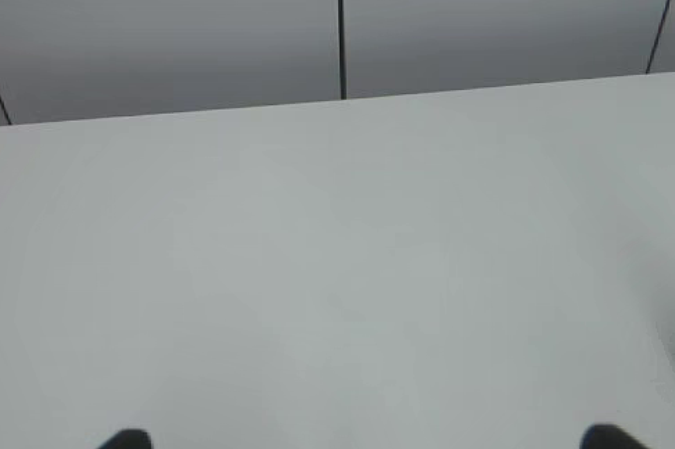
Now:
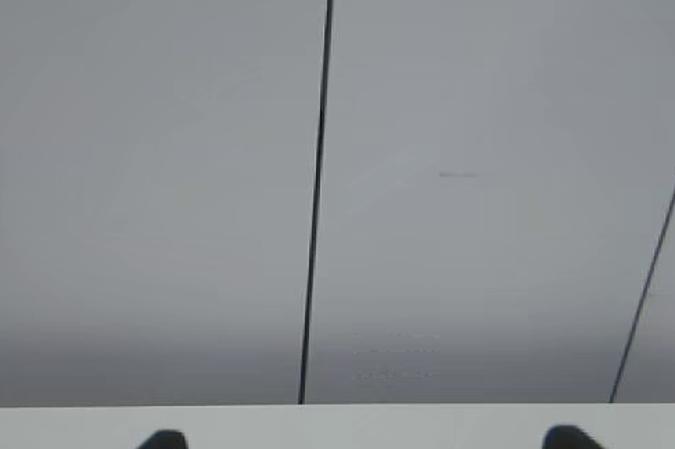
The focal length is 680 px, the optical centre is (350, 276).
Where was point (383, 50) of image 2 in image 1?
out of view
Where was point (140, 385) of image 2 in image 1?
[193, 100]
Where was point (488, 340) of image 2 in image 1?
[520, 30]
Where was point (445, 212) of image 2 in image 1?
out of view
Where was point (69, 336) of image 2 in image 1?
[121, 51]
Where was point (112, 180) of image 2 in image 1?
out of view
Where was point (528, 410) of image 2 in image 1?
[557, 92]
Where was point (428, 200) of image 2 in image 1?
out of view
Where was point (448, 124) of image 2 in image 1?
out of view
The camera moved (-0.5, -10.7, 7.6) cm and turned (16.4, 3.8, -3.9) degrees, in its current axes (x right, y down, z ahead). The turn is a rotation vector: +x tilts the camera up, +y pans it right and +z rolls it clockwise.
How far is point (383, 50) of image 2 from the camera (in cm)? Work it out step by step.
In image 1: out of view, so can't triangulate
Estimated depth ≈ 62.1 cm
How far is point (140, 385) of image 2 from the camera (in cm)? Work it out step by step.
In image 1: (193, 100)
Lens distortion: small
Corrected for the turn = (193, 100) rotated by (-16.4, -3.8, 3.9) degrees = (156, 286)
Parallax in y = 286 - 385 = -99 px
Pixels from centre = 286 - 276 = 10 px
Depth = (focal length * move down - pixels from centre * move ahead) / parallax = (680 * (-10.7) - 10 * 7.6) / (-99) = (-7276 - 76) / (-99) = -7352 / (-99) = 74.3 cm
